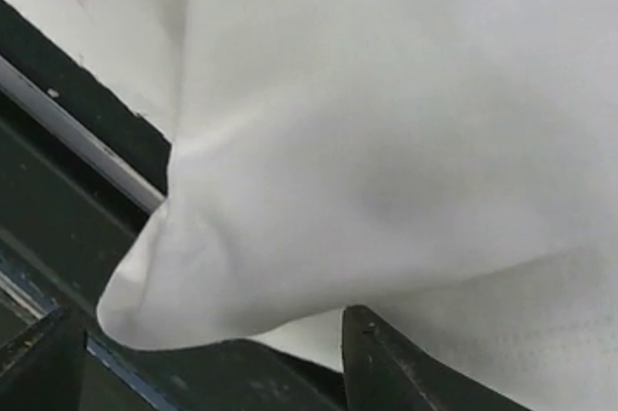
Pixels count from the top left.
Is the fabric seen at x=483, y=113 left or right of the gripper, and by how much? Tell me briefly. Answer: Close to 1.9 inches right.
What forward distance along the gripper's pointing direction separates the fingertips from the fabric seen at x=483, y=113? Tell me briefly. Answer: Approximately 0.4 inches.
